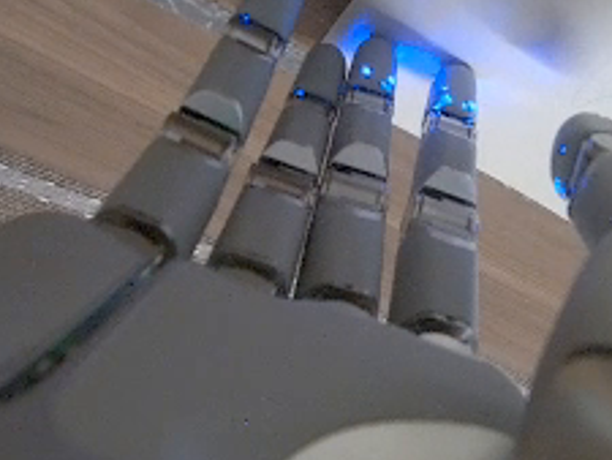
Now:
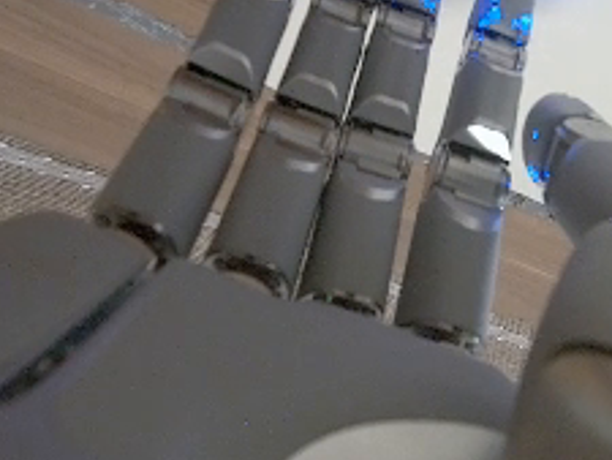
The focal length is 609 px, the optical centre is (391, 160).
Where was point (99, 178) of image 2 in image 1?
hidden
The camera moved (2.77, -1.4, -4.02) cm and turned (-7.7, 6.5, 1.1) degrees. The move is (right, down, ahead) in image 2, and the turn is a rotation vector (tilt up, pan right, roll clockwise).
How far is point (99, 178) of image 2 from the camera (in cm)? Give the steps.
Same point in image 1: hidden, so can't triangulate
Depth ≈ 46.8 cm
